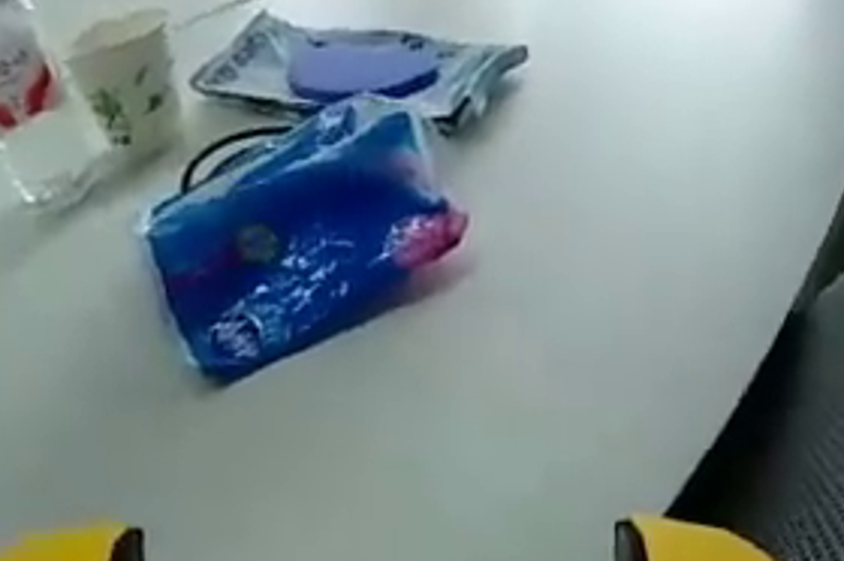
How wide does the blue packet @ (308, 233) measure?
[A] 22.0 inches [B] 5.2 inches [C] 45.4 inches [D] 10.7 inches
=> [B]
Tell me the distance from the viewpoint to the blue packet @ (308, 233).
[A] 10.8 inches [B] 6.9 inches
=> [A]
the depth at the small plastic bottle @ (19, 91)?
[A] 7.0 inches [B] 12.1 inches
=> [B]
